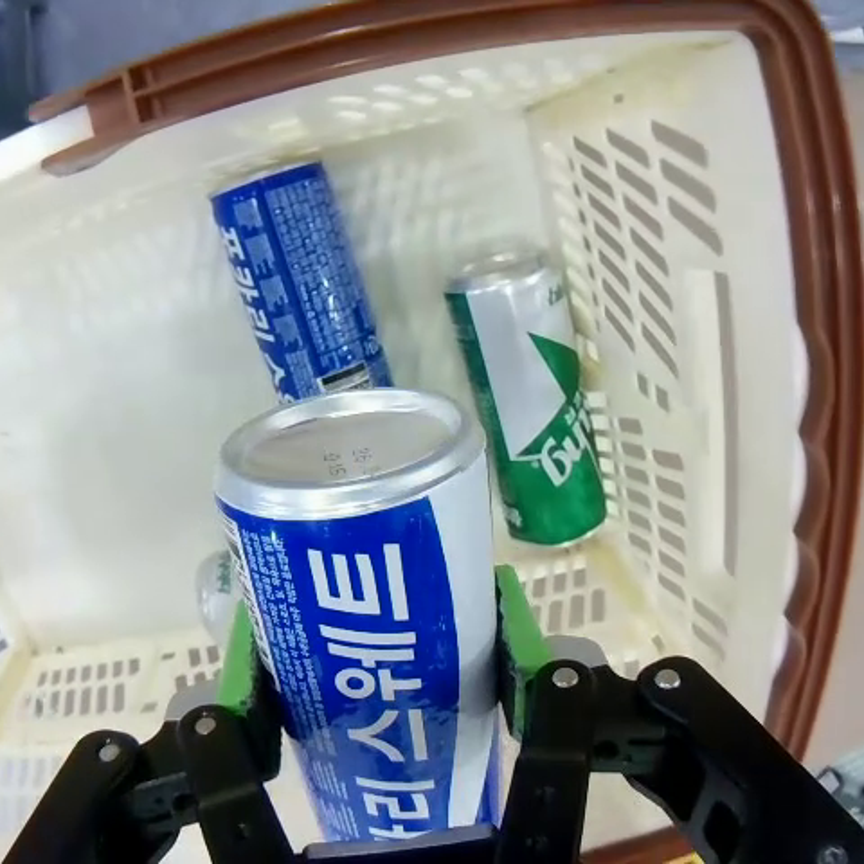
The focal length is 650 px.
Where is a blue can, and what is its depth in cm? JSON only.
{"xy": [279, 220], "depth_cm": 24.7}
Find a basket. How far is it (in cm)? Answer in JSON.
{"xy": [11, 382], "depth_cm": 32.2}
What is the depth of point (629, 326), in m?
0.233
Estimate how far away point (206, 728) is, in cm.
9.9
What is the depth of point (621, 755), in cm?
9.6
